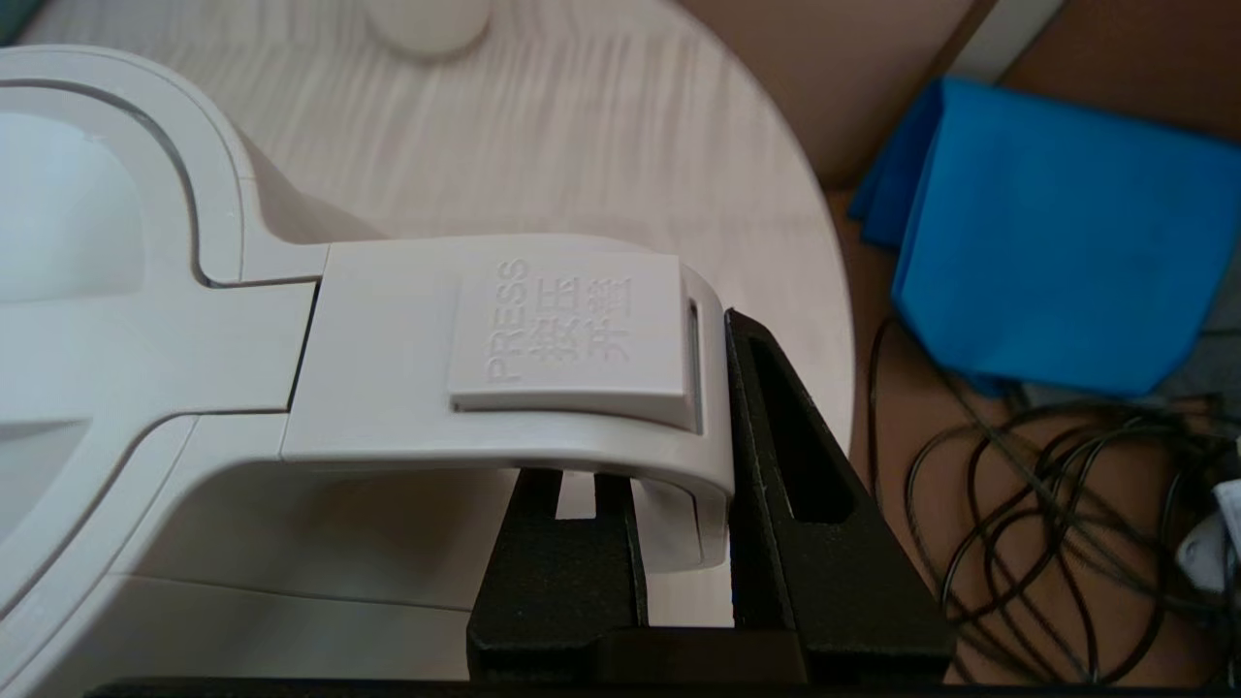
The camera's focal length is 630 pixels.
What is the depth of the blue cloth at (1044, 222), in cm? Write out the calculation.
Actual span ≈ 24.0 cm
Edge pixels: (1008, 378), (1071, 106)
Apparent span = √((1071 − 1008)² + (378 − 106)²) = 279 px
Depth = focal length × actual span ÷ apparent span = 630 × 24.0 ÷ 279 = 54.2 cm
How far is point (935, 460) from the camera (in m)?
0.566
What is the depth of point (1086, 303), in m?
0.537
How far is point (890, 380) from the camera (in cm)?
59.9
